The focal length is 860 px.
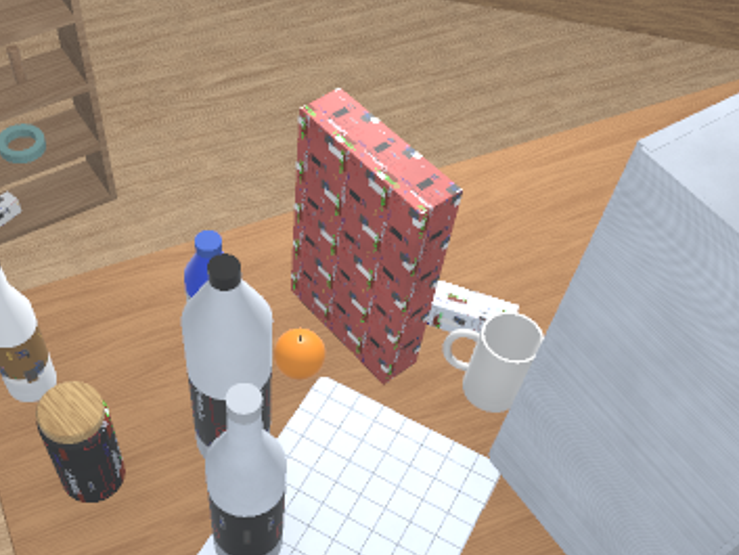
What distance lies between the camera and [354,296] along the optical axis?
101.8cm

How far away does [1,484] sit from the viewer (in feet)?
3.05

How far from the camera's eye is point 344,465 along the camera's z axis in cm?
99.2

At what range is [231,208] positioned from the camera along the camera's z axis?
232.6 centimetres

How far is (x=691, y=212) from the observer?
2.075 feet

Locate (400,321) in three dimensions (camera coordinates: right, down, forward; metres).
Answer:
(0.034, 0.050, 0.974)

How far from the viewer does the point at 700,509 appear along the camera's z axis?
2.424 ft

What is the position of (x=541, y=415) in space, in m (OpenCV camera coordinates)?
(0.174, 0.142, 0.889)

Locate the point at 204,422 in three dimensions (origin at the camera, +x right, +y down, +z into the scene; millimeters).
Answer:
(-177, 155, 904)

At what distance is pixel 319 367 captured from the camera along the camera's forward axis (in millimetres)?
1038

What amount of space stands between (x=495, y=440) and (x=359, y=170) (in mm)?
350

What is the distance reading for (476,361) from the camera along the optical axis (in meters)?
1.02

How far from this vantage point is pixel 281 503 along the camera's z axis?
812mm
